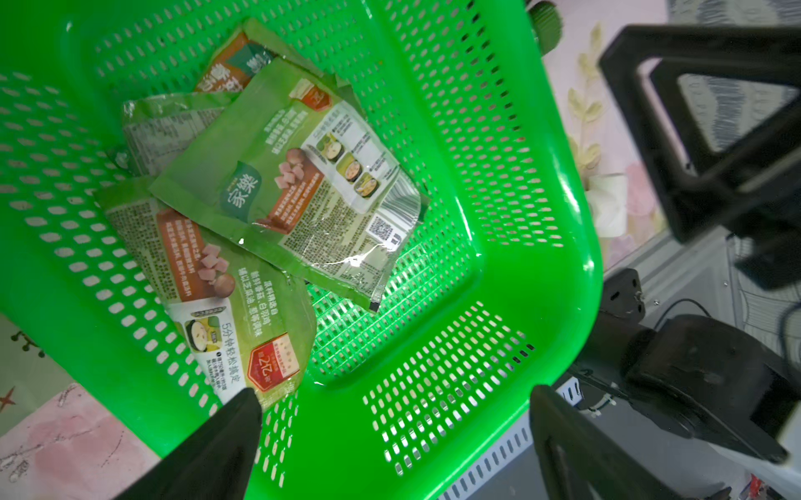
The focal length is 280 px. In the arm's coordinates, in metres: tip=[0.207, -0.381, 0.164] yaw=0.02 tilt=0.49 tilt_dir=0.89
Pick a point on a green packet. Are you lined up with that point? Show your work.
Green packet: at (290, 179)
Going straight down, the gripper lands at: (344, 303)
Offset right in the picture: about -0.033 m
Offset up in the picture: about 0.080 m
Picture right, in the arm's axes = (cos(yaw), sin(yaw)) = (cos(0.02), sin(0.02)) = (1.000, 0.020)
Picture up, in the arm's axes = (-sin(yaw), cos(yaw)) = (-0.020, 1.000)
Move = offset right * picture right + offset up * picture up = -0.033 * (1.000, 0.020) + 0.080 * (-0.020, 1.000) = (-0.035, 0.079) m
Goal = tip + move = (0.207, -0.381) + (-0.035, 0.079) = (0.172, -0.302) m
Distance to move = sqrt((-0.035)^2 + 0.079^2) = 0.086 m
Lined up (within 0.02 m)? 0.086 >= 0.02, so no
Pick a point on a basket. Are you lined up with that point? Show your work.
Basket: at (424, 376)
Going straight down, the gripper lands at: (344, 303)
Offset right in the picture: about 0.064 m
Offset up in the picture: about -0.065 m
Picture right, in the arm's axes = (cos(yaw), sin(yaw)) = (cos(0.02), sin(0.02)) = (1.000, 0.020)
Picture up, in the arm's axes = (-sin(yaw), cos(yaw)) = (-0.020, 1.000)
Move = offset right * picture right + offset up * picture up = 0.064 * (1.000, 0.020) + (-0.065) * (-0.020, 1.000) = (0.065, -0.064) m
Goal = tip + move = (0.207, -0.381) + (0.065, -0.064) = (0.272, -0.445) m
Distance to move = sqrt(0.065^2 + (-0.064)^2) = 0.091 m
Lined up (within 0.02 m)? 0.091 >= 0.02, so no
